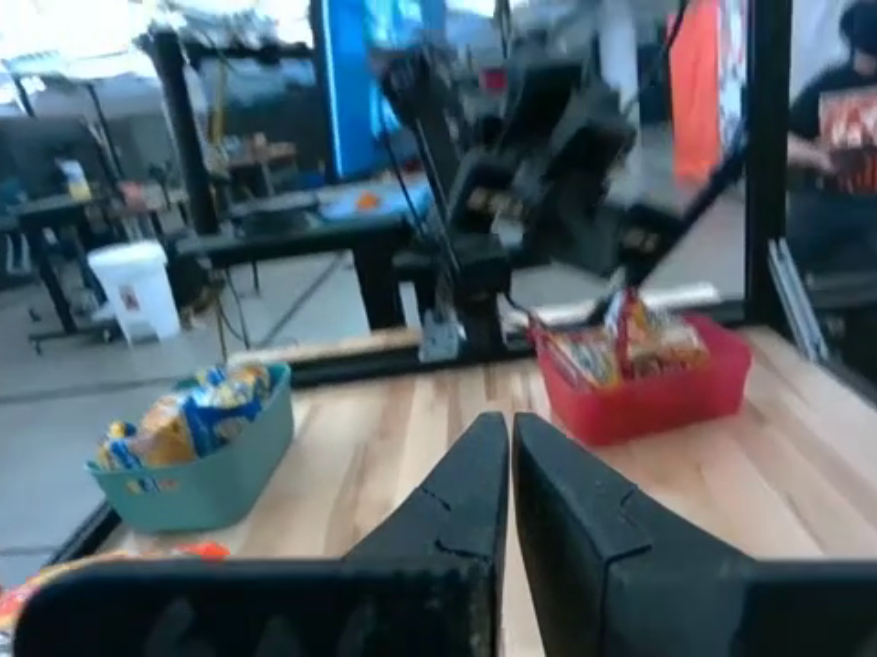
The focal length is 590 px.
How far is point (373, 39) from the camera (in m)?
1.056
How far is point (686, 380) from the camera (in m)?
0.544
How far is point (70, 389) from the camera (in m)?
3.333
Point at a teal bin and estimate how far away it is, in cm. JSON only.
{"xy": [200, 495], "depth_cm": 50.6}
